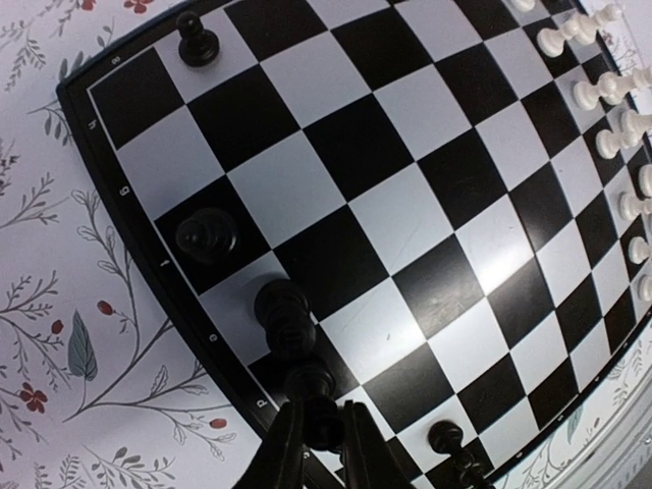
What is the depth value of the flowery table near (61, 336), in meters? about 0.126 meters
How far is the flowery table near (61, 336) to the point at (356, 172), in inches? about 5.9 inches
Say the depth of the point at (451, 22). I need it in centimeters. about 12.8 centimeters
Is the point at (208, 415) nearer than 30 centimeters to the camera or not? yes
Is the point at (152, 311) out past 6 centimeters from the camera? yes
